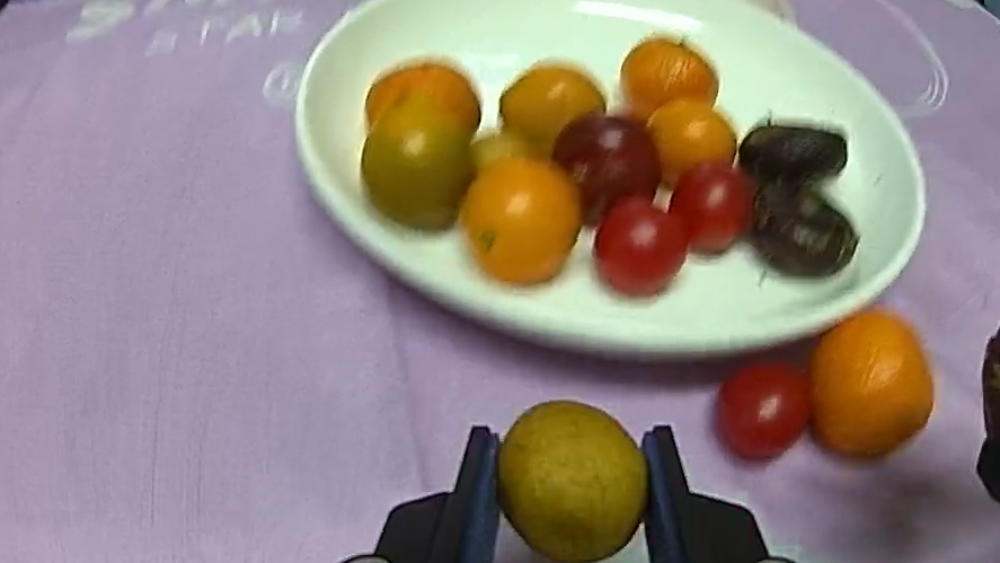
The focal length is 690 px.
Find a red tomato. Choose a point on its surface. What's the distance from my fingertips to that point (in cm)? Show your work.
Where the fingertips would meet: at (565, 450), depth ~ 13.1 cm
Red tomato: at (638, 248), depth ~ 21.5 cm
Ahead = object depth - fingertip depth = 21.5 - 13.1 = 8.4 cm
Right of the fingertips ~ 2.3 cm
Down from the fingertips ~ -4.1 cm
Distance = sqrt(ahead**2 + right**2 + down**2) = sqrt(8.4**2 + 2.3**2 + (-4.1)**2) = 9.6 cm
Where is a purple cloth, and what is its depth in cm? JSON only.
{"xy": [37, 350], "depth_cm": 18.3}
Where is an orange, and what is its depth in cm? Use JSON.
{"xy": [870, 375], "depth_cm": 18.4}
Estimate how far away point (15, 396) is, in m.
0.170
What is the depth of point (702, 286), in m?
0.238
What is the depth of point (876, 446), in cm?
18.8
